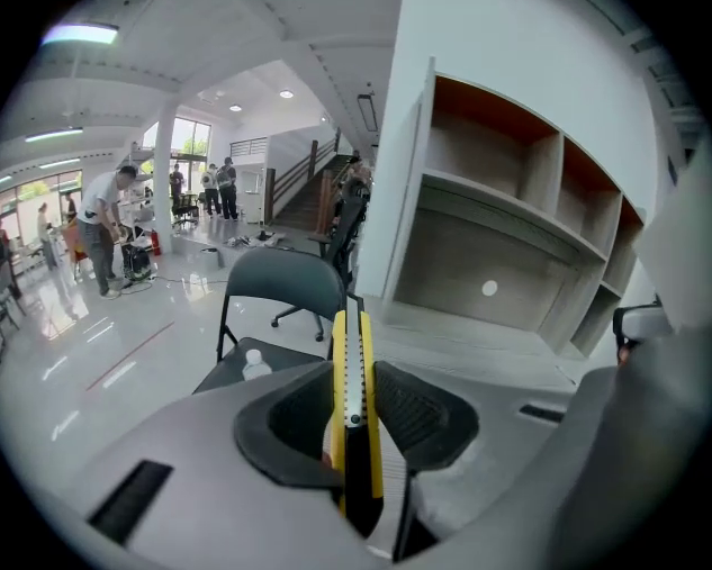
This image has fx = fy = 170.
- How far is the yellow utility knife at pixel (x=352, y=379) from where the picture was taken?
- 0.098 meters.
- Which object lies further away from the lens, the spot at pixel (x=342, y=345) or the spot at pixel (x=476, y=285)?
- The spot at pixel (x=476, y=285).
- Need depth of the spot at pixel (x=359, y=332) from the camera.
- 0.114 meters.
